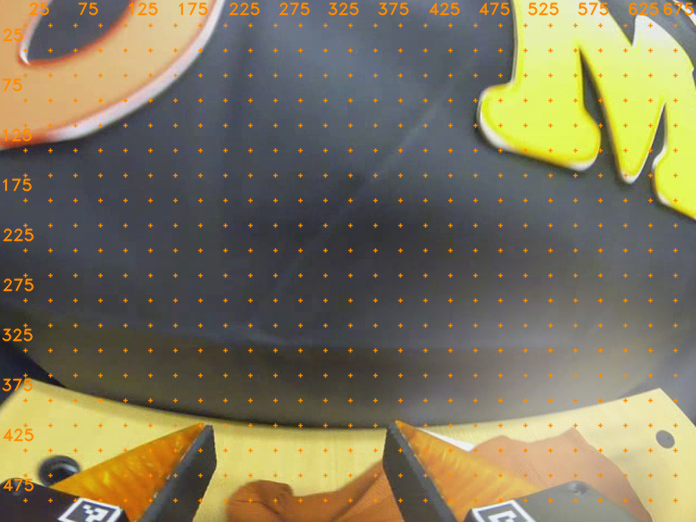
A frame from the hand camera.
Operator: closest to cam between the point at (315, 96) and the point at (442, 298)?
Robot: In the comparison between the point at (315, 96) and the point at (442, 298), the closer to the camera is the point at (315, 96).
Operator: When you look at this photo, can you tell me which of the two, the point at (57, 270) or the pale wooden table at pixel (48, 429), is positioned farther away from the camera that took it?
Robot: Of the point at (57, 270) and the pale wooden table at pixel (48, 429), the more distant from the viewpoint is the pale wooden table at pixel (48, 429).
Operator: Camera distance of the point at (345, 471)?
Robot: The point at (345, 471) appears at a camera distance of 261 mm.
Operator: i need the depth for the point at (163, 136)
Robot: Relative to the camera, the point at (163, 136) sits at a depth of 159 mm.
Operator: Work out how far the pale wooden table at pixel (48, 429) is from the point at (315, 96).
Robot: The distance from the pale wooden table at pixel (48, 429) to the point at (315, 96) is 412 mm.
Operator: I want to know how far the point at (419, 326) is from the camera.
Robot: From the lens, the point at (419, 326) is about 228 mm away.
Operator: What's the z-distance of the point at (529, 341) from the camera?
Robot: Seen from the camera, the point at (529, 341) lies at a depth of 249 mm.
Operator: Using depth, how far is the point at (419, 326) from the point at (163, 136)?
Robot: As the crow flies, the point at (419, 326) to the point at (163, 136) is 204 mm.
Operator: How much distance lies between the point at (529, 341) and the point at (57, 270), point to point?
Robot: The vector from the point at (529, 341) to the point at (57, 270) has a length of 359 mm.
